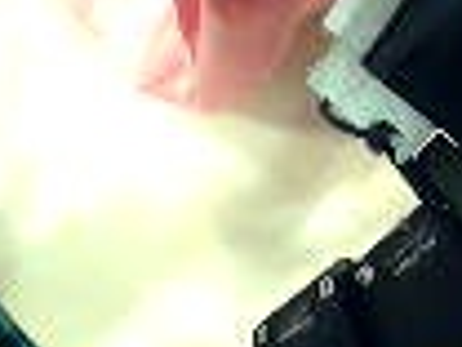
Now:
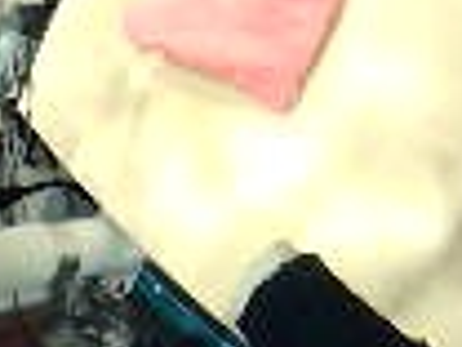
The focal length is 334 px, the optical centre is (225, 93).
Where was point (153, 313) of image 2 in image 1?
out of view
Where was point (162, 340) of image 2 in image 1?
out of view
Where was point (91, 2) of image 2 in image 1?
out of view
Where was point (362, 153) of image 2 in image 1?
[118, 91]
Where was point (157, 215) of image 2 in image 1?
out of view
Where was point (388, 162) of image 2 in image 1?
[147, 110]
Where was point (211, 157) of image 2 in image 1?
out of view
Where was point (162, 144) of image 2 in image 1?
out of view
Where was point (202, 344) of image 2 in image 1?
out of view
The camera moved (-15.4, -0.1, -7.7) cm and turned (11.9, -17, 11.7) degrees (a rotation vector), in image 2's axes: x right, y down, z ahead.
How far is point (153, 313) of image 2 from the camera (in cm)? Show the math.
Same point in image 1: out of view, so can't triangulate
Estimated depth ~ 51.0 cm
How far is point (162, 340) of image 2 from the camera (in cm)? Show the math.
Same point in image 1: out of view, so can't triangulate
Estimated depth ~ 49.1 cm
